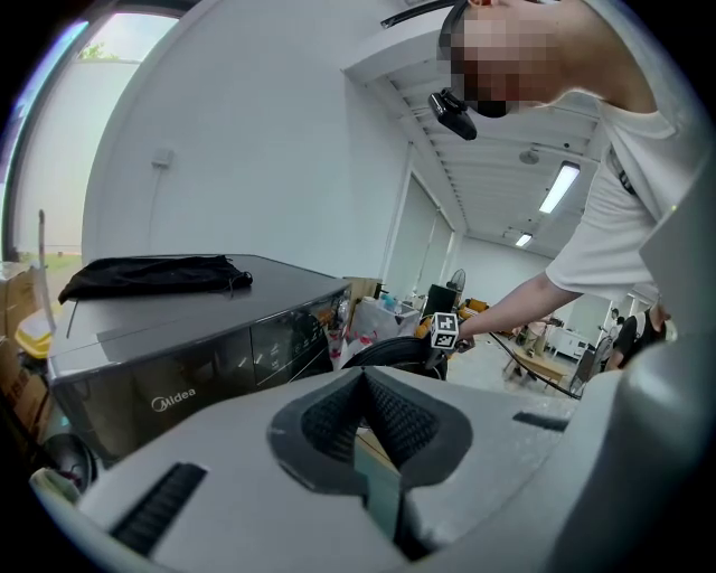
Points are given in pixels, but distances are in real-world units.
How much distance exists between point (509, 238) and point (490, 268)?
1074 mm

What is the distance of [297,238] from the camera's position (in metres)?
1.086

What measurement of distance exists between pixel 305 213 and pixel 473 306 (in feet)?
19.064

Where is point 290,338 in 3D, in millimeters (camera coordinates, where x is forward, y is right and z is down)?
(244, -107, 85)

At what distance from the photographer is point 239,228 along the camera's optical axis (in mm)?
801

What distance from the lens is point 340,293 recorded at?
0.420 m

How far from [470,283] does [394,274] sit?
151.66 inches

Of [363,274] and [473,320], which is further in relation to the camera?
[363,274]

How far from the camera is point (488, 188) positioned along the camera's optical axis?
7.634ft

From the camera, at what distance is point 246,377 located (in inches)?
6.65

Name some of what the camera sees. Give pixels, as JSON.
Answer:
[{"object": "black cloth", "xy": [147, 275]}]

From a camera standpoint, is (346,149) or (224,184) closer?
(224,184)

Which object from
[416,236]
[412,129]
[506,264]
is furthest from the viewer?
[506,264]

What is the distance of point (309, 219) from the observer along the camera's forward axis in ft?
3.652

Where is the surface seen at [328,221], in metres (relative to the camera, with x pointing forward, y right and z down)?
(1.234, -0.238, -0.477)

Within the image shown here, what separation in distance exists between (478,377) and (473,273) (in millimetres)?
3888

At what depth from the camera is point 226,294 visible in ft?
0.724

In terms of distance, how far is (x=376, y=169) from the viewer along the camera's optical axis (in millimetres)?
1445
